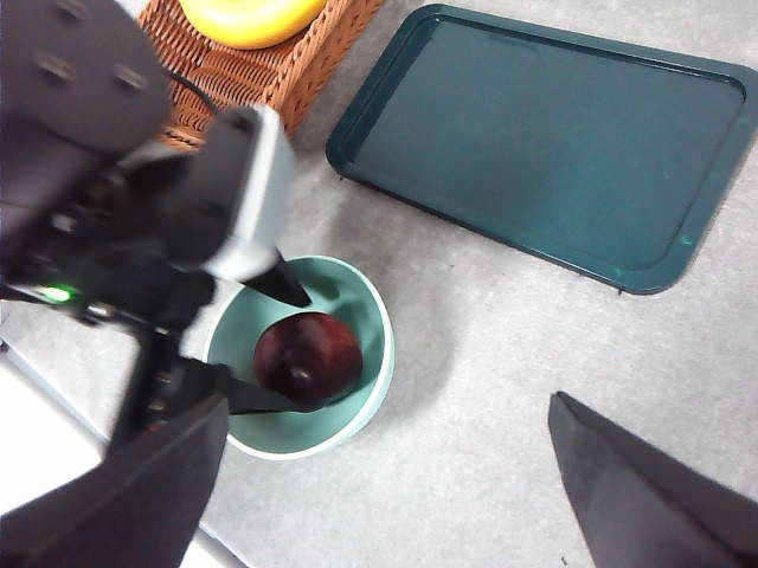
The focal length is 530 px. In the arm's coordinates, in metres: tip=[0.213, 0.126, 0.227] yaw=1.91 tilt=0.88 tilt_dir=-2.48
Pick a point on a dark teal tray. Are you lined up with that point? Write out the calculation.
Dark teal tray: pixel (557, 142)
Where the gripper would land, going straight down: (519, 488)
Error right in the picture ~ 0.048 m
Error up in the picture ~ 0.215 m
Picture right, in the arm's axes = (cos(yaw), sin(yaw)) = (cos(1.91), sin(1.91)) = (-0.333, 0.943)
Picture up, in the arm's axes = (-sin(yaw), cos(yaw)) = (-0.943, -0.333)
Move = error right * picture right + error up * picture up = 0.048 * (-0.333, 0.943) + 0.215 * (-0.943, -0.333) = (-0.219, -0.026) m
Target = tip + move = (0.213, 0.126) + (-0.219, -0.026) = (-0.006, 0.100) m
Length of the move = sqrt((-0.219)**2 + (-0.026)**2) = 0.221 m
Lined up (within 0.02 m)? 0.221 >= 0.02, so no
